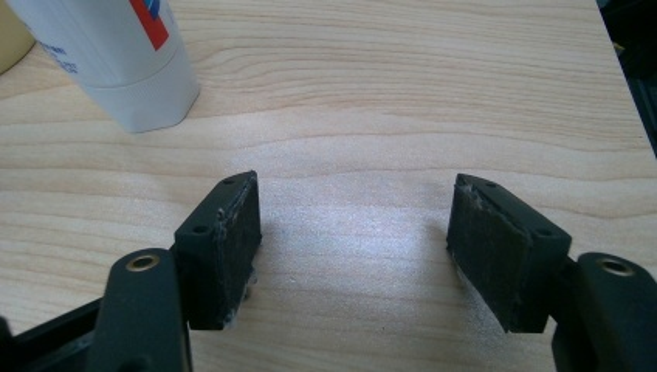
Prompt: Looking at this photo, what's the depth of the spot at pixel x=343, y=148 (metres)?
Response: Depth: 0.124 metres.

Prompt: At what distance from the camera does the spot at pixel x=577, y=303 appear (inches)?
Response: Close to 2.2 inches.

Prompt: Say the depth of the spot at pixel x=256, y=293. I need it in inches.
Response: Close to 3.9 inches.

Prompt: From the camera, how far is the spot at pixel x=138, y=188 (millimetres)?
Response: Roughly 115 millimetres from the viewpoint.

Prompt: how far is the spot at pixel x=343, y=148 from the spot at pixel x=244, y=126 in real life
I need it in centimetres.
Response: About 3.9 centimetres apart.

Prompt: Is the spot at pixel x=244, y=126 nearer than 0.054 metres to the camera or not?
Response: no

